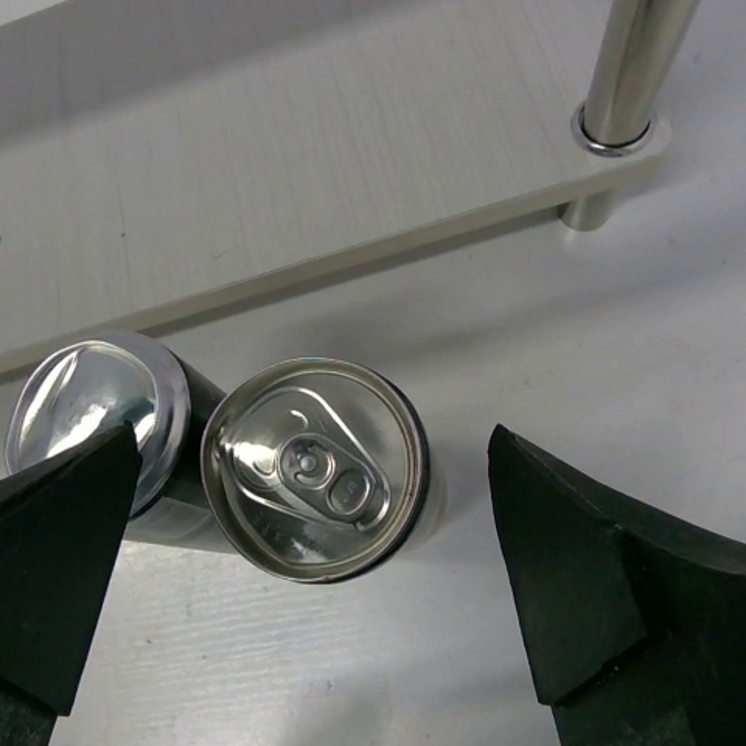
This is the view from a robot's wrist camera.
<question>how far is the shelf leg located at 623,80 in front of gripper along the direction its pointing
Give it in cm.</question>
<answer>Around 13.0 centimeters to go.</answer>
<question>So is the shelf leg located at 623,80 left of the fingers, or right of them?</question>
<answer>Right, that's it.</answer>
